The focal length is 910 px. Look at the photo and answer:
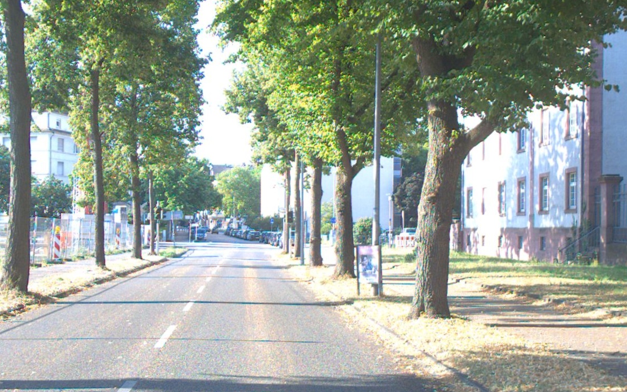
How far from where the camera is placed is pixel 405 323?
14680mm

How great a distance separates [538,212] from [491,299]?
27020 millimetres

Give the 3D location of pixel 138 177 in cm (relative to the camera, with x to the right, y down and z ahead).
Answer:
(-866, -87, 4471)

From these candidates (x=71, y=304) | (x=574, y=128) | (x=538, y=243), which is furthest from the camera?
(x=538, y=243)

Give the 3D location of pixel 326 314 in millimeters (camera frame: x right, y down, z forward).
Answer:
(271, 2329, 18664)

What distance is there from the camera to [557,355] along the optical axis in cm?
1137

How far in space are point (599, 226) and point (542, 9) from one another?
28.3 meters

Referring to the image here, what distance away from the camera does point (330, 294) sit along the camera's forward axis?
81.5 feet

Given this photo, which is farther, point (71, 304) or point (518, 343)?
point (71, 304)

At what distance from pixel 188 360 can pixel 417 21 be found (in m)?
6.74

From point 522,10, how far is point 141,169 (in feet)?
113

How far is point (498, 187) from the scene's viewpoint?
55.3 m

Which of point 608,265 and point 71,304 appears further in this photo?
point 608,265

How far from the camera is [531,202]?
161 ft

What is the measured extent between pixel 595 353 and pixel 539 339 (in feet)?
5.53

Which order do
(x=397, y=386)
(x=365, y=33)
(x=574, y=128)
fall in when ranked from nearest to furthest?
(x=397, y=386) → (x=365, y=33) → (x=574, y=128)

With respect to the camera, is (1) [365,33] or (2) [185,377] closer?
(2) [185,377]

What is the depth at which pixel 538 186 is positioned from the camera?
4824 cm

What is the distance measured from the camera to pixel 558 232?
4501 centimetres

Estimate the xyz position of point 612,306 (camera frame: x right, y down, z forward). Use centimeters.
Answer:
(563, 199, 1747)

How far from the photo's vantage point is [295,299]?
23.5 m

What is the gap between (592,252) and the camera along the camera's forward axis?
40.3m

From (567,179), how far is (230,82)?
1980cm
